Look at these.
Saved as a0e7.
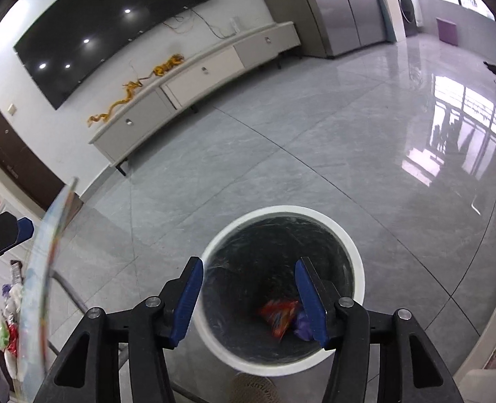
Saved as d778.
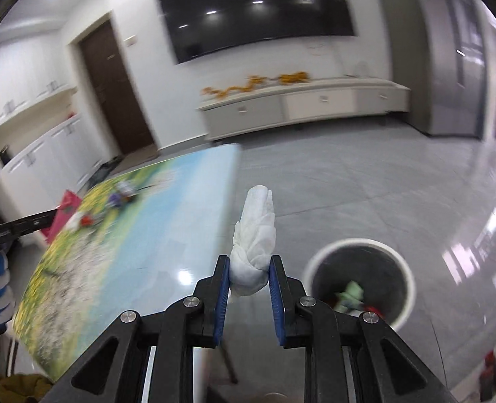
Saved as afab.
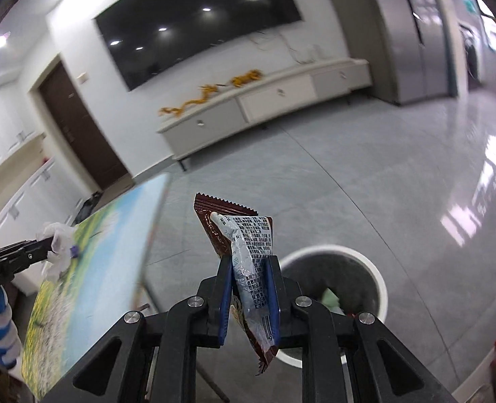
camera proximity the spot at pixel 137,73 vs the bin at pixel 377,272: The bin at pixel 377,272
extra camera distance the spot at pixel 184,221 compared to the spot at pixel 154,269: 196 mm
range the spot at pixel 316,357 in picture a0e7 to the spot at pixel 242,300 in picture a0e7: 222 mm
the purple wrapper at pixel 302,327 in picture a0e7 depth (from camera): 324 mm
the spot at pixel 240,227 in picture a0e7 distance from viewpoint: 335 mm
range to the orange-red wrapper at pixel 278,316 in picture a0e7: 363 mm
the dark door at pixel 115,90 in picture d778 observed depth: 2026 mm
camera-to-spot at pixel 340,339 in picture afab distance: 60 mm
